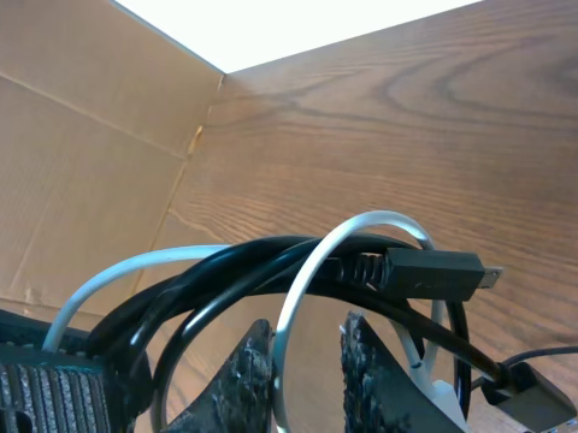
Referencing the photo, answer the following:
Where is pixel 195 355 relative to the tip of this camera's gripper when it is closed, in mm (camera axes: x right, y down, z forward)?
(-143, 176, 499)

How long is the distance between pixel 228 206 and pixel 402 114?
0.346 m

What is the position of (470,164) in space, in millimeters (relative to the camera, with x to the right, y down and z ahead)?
(168, -49, 357)

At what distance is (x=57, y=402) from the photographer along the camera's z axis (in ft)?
0.218

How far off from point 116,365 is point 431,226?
0.330 m

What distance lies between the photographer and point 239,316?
0.543 m

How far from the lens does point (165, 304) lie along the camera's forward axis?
0.270 feet

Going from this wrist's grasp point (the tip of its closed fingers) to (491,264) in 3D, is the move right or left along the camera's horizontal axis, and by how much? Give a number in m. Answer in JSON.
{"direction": "right", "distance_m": 0.162}

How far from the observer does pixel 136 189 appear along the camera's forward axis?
83.4 cm

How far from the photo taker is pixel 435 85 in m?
0.421

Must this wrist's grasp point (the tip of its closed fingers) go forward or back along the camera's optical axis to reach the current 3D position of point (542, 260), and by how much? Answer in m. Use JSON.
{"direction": "forward", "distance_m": 0.189}

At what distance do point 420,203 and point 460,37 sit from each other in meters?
0.193

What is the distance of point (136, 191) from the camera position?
83.5 cm

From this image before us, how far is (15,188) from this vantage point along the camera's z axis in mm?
711

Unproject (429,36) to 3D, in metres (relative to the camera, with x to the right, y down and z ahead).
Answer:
(0.166, -0.212, 0.453)

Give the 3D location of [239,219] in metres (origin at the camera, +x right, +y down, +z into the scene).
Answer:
(-0.080, 0.005, 0.634)

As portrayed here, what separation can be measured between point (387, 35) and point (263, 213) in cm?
29.9

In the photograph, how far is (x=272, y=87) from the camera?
2.319ft

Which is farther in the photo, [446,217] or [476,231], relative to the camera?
[446,217]

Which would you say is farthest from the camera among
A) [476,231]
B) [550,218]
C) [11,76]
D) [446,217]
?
[11,76]

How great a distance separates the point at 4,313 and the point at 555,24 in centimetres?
43.8

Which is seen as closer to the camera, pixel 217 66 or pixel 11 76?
pixel 11 76

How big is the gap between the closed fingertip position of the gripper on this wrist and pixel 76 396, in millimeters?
47

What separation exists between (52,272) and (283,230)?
1.700 ft

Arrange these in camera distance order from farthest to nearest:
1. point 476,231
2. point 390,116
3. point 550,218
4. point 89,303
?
point 89,303 > point 390,116 > point 476,231 > point 550,218

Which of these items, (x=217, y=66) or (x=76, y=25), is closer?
(x=76, y=25)

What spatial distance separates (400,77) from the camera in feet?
1.530
